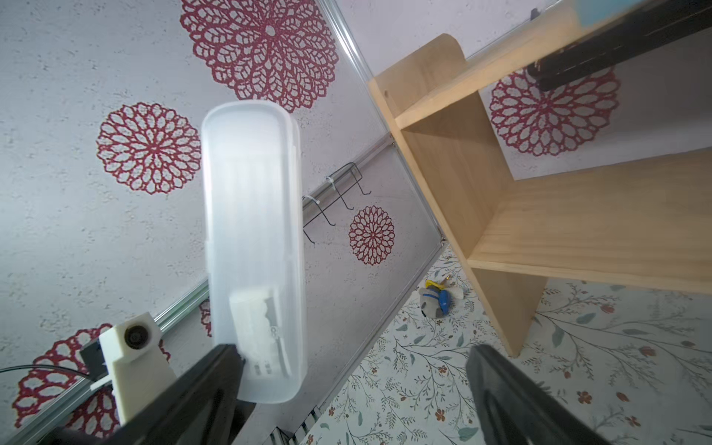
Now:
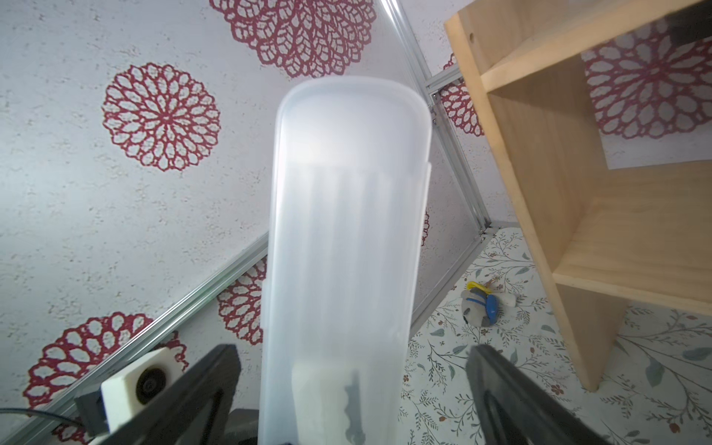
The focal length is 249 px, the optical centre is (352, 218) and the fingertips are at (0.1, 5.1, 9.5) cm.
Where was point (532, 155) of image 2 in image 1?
[442, 172]
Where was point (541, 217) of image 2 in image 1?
[454, 217]
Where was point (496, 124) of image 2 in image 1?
[410, 151]
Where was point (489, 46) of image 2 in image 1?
[400, 98]
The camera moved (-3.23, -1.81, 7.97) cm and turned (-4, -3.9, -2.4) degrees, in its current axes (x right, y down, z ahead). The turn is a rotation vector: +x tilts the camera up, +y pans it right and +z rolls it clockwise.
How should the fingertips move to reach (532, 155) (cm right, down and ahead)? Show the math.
In image 1: (442, 172)
Lens distortion: small
Corrected for the turn = (442, 172) rotated by (4, 3.9, 2.4) degrees = (466, 157)
Parallax in x = 466 − 532 = -66 px
Pixels from centre = 466 − 352 = 114 px
Depth = (focal length × move right − pixels from centre × move ahead) ÷ parallax = (249 × (-3.23) − 114 × 7.97) ÷ (-66) = (-804.27 − 908.58) ÷ (-66) = -1712.85 ÷ (-66) = 26.0 cm
Right of the camera ≈ 18.8 cm
Down from the camera ≈ -6.1 cm
Offset = (right, down, depth) − fingertips = (18.8, -6.1, 26.0) − (0.1, 5.1, 9.5) = (18.7, -11.2, 16.5) cm
Is that point where the fingertips would close? no
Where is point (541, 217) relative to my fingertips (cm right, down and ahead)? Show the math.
In image 1: (454, 217)
Lens distortion: small
Corrected for the turn = (454, 217) rotated by (4, 3.9, 2.4) degrees = (475, 204)
Parallax in x = 475 − 541 = -66 px
Pixels from centre = 475 − 352 = 123 px
Depth = (focal length × move right − pixels from centre × move ahead) ÷ parallax = (249 × (-3.23) − 123 × 7.97) ÷ (-66) = (-804.27 − 980.31) ÷ (-66) = -1784.58 ÷ (-66) = 27.0 cm
Right of the camera = (x − centre x) × depth ÷ focal length = (541 − 352) × 27.0 ÷ 249 = 20.5 cm
Down from the camera = (y − centre y) × depth ÷ focal length = (217 − 218) × 27.0 ÷ 249 = -0.1 cm
Offset = (right, down, depth) − fingertips = (20.5, -0.1, 27.0) − (0.1, 5.1, 9.5) = (20.4, -5.2, 17.5) cm
Is that point where the fingertips would close? no
